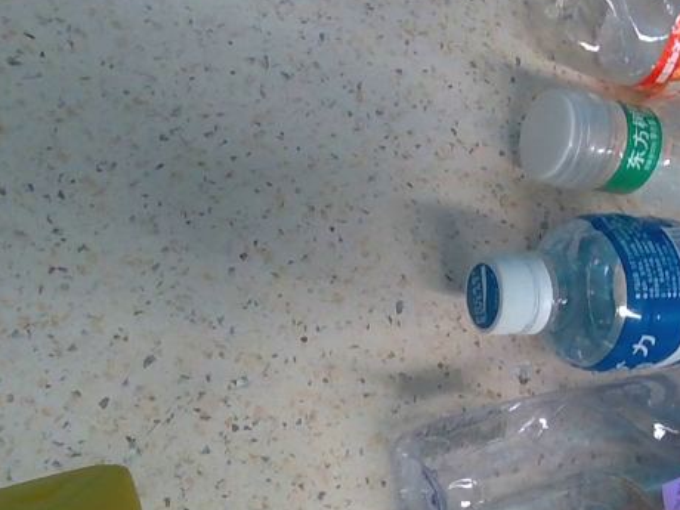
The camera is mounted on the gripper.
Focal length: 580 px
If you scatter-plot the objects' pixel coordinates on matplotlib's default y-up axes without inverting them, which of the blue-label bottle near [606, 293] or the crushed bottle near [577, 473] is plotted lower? The blue-label bottle.
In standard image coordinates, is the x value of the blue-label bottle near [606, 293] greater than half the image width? Yes.
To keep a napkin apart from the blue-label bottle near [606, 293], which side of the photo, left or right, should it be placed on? Left.
